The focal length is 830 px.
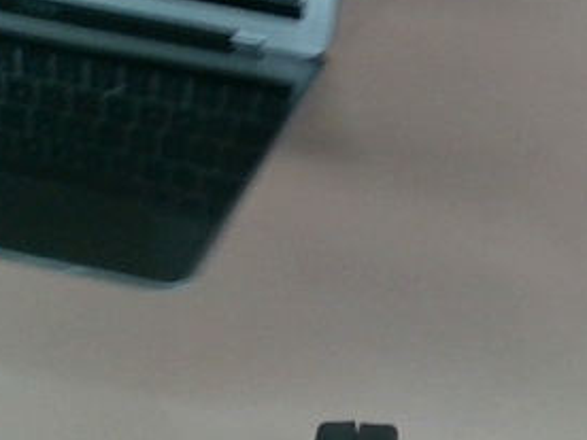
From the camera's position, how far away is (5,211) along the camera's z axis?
27.3 centimetres

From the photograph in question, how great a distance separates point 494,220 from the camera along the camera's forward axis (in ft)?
1.468

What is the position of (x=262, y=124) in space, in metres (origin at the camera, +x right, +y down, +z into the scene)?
(-0.012, -0.040, 0.348)

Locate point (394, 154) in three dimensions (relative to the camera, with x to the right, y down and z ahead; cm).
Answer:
(5.5, -3.6, 44.2)

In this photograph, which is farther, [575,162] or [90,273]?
[575,162]

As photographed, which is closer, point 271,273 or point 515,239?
point 515,239

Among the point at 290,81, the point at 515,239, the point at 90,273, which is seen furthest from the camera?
the point at 515,239

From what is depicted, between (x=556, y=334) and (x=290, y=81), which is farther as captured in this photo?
(x=556, y=334)

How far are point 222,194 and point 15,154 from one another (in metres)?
0.075

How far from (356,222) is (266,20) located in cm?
12.6

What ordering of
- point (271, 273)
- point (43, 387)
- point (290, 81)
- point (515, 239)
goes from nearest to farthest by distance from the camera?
point (290, 81) → point (515, 239) → point (271, 273) → point (43, 387)

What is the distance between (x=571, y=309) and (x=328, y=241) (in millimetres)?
147

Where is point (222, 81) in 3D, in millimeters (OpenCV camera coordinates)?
(-32, -64, 384)

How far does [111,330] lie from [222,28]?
22.6 cm

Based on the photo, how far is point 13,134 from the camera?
319 mm

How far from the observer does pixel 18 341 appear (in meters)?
0.574

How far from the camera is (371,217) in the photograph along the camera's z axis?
0.466 metres

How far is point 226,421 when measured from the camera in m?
0.571

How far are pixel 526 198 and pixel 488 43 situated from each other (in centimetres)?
9.1

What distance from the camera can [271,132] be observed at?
342 millimetres

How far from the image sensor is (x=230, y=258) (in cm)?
50.1

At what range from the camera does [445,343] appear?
497 mm

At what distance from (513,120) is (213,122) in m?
0.162
